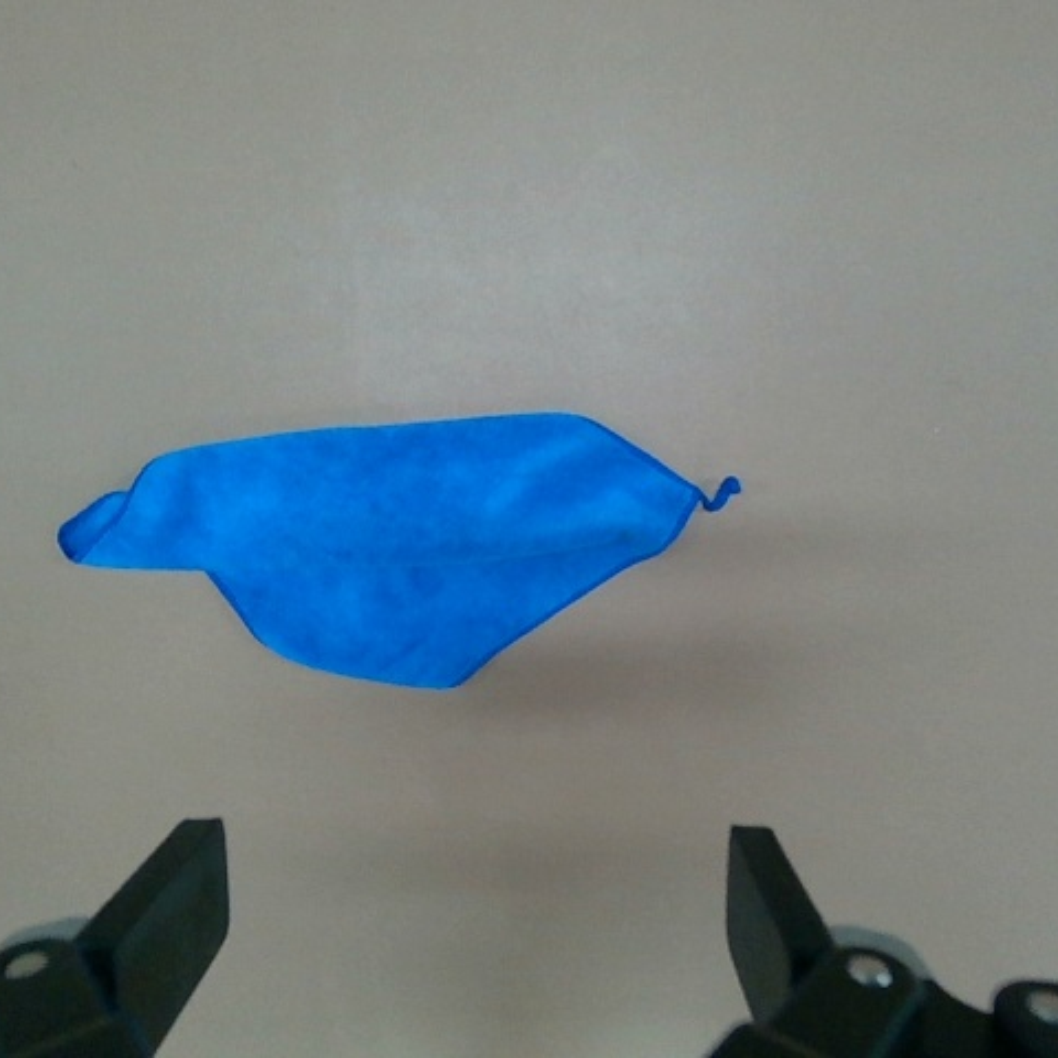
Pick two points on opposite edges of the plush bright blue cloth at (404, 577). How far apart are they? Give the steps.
True span ≈ 16.6 cm
Endpoints: (393, 426), (412, 683)
Span in the image = √((412 − 393)² + (683 − 426)²) = 258 px
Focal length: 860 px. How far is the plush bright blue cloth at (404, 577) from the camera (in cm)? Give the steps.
Distance = focal length × true span ÷ span in the image = 860 × 16.6 ÷ 258 = 55.3 cm
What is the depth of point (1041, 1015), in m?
0.094
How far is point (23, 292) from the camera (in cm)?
52.0
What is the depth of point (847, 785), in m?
0.563
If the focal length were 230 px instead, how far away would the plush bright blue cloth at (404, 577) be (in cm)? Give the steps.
Distance = focal length × true span ÷ span in the image = 230 × 16.6 ÷ 258 = 14.8 cm
